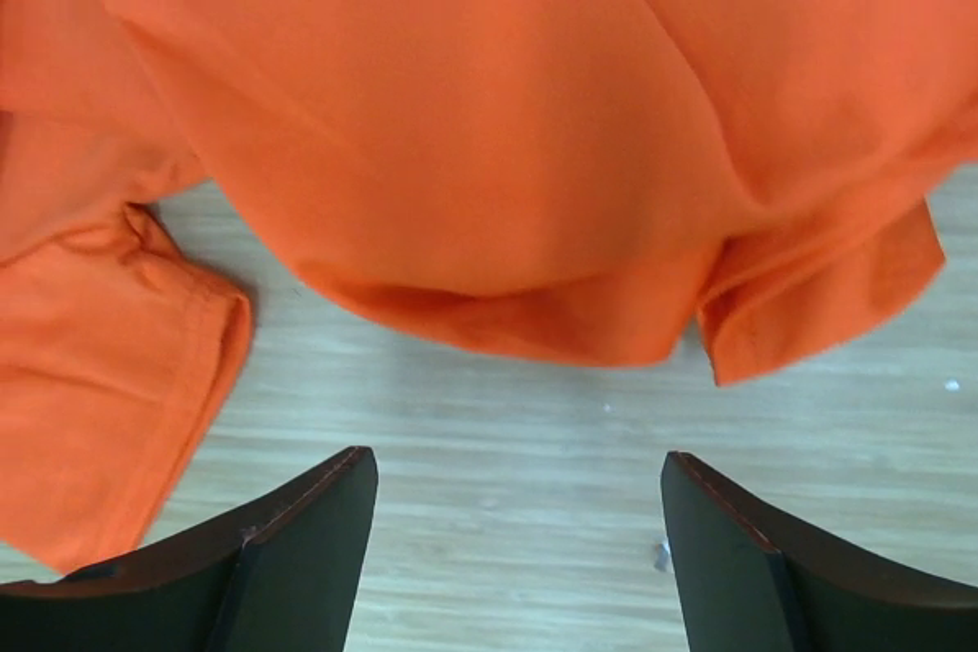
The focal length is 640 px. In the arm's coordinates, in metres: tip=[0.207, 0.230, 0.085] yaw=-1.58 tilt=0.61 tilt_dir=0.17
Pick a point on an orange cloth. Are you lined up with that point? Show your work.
Orange cloth: at (559, 181)
Where the gripper would land, going straight down: (545, 386)
Offset right in the picture ≈ 0.005 m
Offset up in the picture ≈ 0.066 m
Picture right, in the arm's axes = (cos(yaw), sin(yaw)) = (cos(-1.58), sin(-1.58)) = (-0.009, -1.000)
Picture up, in the arm's axes = (-sin(yaw), cos(yaw)) = (1.000, -0.009)
Move = offset right * picture right + offset up * picture up = 0.005 * (-0.009, -1.000) + 0.066 * (1.000, -0.009) = (0.066, -0.006) m
Target = tip + move = (0.207, 0.230) + (0.066, -0.006) = (0.273, 0.224) m
Distance to move = sqrt(0.066^2 + (-0.006)^2) = 0.066 m
Lined up (within 0.02 m)? 0.066 >= 0.02, so no
